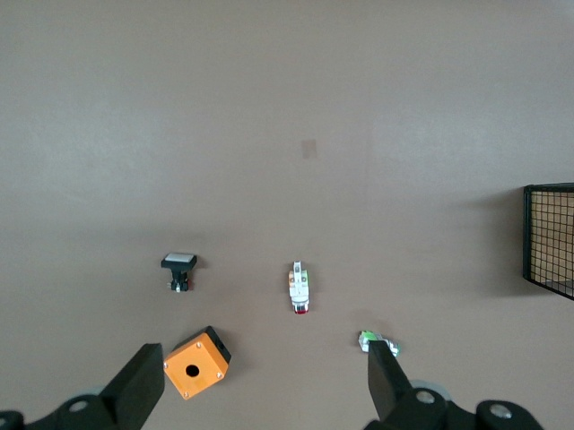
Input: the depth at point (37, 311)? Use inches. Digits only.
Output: 23.7
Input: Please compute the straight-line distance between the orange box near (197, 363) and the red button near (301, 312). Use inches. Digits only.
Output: 7.1
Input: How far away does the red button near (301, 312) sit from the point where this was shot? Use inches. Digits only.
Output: 22.2
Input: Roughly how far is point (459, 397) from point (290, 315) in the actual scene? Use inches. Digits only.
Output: 13.0
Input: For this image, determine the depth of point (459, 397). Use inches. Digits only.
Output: 23.7
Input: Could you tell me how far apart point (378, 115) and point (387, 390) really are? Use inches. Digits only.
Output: 19.7
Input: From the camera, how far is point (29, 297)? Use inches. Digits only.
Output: 23.6
